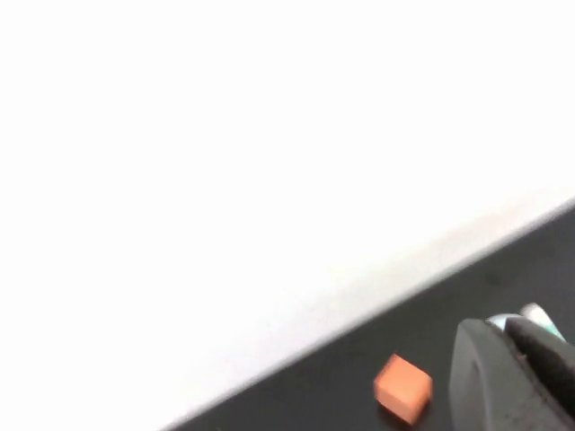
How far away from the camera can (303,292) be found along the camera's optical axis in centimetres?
54.7

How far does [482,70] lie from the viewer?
482 mm

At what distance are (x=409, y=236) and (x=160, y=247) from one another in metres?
0.28

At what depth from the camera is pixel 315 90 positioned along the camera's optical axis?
40.5 centimetres

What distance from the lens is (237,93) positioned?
1.227 feet

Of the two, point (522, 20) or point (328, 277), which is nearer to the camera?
point (522, 20)

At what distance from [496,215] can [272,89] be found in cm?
37.1

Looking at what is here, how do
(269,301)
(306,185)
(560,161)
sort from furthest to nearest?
(560,161) → (269,301) → (306,185)

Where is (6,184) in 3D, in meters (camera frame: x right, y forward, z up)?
(-0.172, 0.335, 0.022)

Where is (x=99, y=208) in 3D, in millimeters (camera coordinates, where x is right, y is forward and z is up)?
(-131, 377, 8)

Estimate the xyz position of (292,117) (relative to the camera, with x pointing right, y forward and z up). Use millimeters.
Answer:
(2, 409, 78)

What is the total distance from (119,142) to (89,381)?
0.23 meters

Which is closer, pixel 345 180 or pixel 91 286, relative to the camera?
pixel 91 286

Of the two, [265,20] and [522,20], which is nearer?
[265,20]

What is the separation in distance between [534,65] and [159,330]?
0.42 m

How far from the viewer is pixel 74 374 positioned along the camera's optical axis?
46.1 centimetres

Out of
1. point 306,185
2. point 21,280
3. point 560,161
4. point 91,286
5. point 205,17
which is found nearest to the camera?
point 205,17

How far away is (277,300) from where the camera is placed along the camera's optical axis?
0.53m

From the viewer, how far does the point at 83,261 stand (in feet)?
1.30

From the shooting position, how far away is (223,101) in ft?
1.22

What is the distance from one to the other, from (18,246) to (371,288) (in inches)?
14.41

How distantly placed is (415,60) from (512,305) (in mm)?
327

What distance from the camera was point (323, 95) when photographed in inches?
16.20
